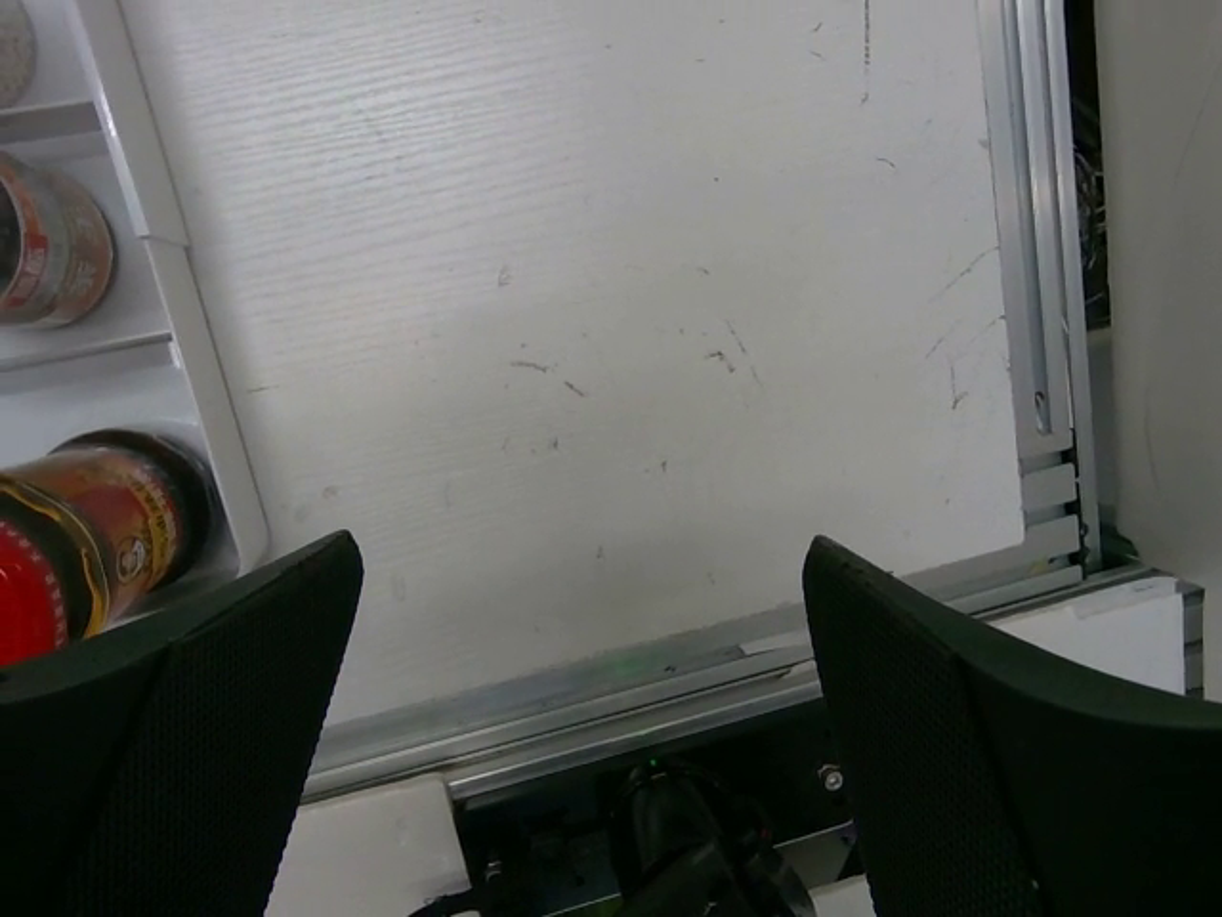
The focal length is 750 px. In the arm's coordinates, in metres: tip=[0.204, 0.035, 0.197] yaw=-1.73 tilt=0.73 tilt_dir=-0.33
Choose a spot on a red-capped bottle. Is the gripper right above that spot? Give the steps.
Red-capped bottle: at (86, 535)
Going straight down, the gripper lands at: (534, 437)
Offset right in the image ≈ -0.132 m
Offset up in the image ≈ -0.013 m
Image right, in the arm's axes = (cos(yaw), sin(yaw)) = (cos(-1.73), sin(-1.73)) = (-0.159, -0.987)
Image up, in the arm's axes = (-sin(yaw), cos(yaw)) = (0.987, -0.159)
Move = offset right * image right + offset up * image up = -0.132 * (-0.159, -0.987) + (-0.013) * (0.987, -0.159) = (0.008, 0.132) m
Goal = tip + move = (0.204, 0.035) + (0.008, 0.132) = (0.212, 0.167) m
Length of the move = sqrt(0.008^2 + 0.132^2) = 0.132 m
Lined up (within 0.02 m)? 0.132 >= 0.02, so no
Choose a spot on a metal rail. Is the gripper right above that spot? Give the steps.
Metal rail: at (1041, 287)
Going straight down, the gripper lands at: (534, 437)
Offset right in the image ≈ 0.268 m
Offset up in the image ≈ 0.074 m
Image right, in the arm's axes = (cos(yaw), sin(yaw)) = (cos(-1.73), sin(-1.73)) = (-0.159, -0.987)
Image up, in the arm's axes = (-sin(yaw), cos(yaw)) = (0.987, -0.159)
Move = offset right * image right + offset up * image up = 0.268 * (-0.159, -0.987) + 0.074 * (0.987, -0.159) = (0.030, -0.276) m
Goal = tip + move = (0.204, 0.035) + (0.030, -0.276) = (0.234, -0.241) m
Length of the move = sqrt(0.030^2 + (-0.276)^2) = 0.278 m
Lined up (within 0.02 m)? 0.278 >= 0.02, so no
